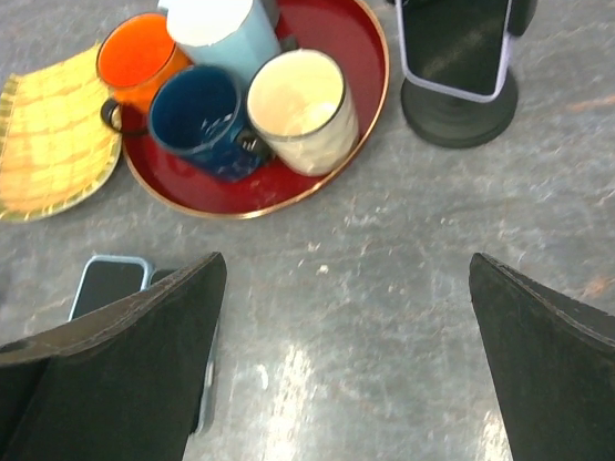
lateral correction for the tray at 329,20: left
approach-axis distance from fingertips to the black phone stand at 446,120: 24 cm
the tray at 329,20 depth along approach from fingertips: 40 cm
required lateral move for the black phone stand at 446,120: right
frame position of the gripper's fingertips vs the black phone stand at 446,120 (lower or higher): lower
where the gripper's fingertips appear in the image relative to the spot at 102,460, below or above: above
